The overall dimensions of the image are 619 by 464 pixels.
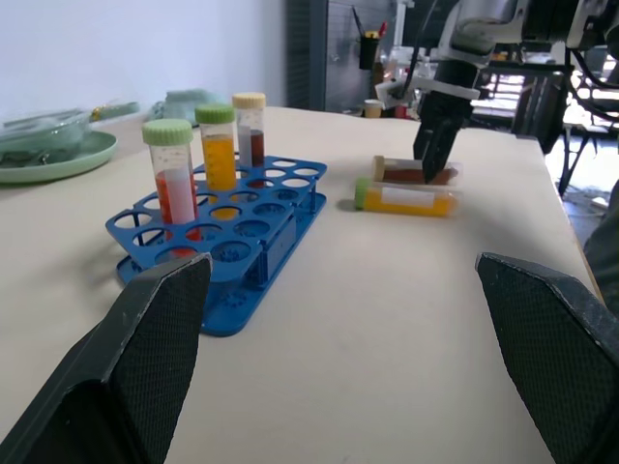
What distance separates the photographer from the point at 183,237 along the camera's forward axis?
0.275 m

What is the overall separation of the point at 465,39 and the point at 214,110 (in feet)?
0.887

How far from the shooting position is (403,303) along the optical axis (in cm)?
28.2

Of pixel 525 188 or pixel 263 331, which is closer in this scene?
pixel 263 331

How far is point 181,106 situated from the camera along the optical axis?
73.3 centimetres

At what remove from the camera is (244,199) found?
1.162 feet

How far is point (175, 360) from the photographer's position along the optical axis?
7.7 centimetres

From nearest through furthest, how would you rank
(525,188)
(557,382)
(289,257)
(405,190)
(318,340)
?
(557,382)
(318,340)
(289,257)
(405,190)
(525,188)

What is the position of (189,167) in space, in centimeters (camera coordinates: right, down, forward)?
(-8.9, -4.9, 28.1)

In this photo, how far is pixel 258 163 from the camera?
410 mm

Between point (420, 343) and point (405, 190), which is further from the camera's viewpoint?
point (405, 190)

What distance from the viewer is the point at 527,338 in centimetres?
7.6

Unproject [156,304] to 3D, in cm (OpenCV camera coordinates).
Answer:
(-2.8, 1.3, 7.0)

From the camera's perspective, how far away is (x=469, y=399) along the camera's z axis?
208 millimetres

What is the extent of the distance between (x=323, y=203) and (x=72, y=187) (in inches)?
12.46

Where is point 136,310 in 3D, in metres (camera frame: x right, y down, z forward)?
(-0.030, 0.013, 0.066)

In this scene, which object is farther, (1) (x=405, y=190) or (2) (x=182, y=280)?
(1) (x=405, y=190)

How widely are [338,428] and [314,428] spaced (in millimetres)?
12

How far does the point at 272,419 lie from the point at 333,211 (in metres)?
0.258

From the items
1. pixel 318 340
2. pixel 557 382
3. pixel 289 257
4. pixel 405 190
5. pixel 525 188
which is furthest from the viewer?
pixel 525 188

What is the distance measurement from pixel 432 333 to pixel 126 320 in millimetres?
228

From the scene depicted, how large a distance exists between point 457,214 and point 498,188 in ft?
0.370

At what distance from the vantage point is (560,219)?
0.416m
